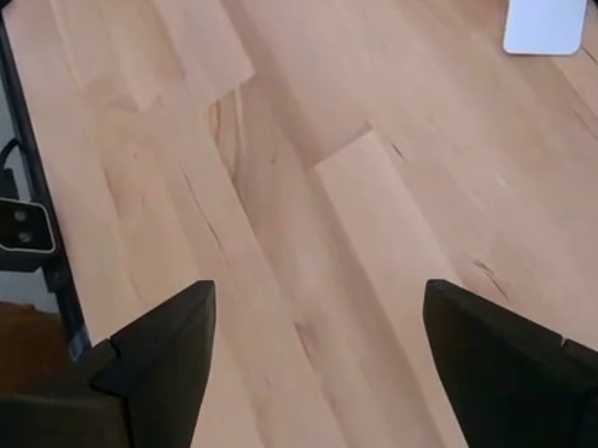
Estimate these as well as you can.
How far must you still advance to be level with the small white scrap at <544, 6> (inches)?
6.5
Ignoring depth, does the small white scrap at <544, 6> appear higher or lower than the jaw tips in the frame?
higher
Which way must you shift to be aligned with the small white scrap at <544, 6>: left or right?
right
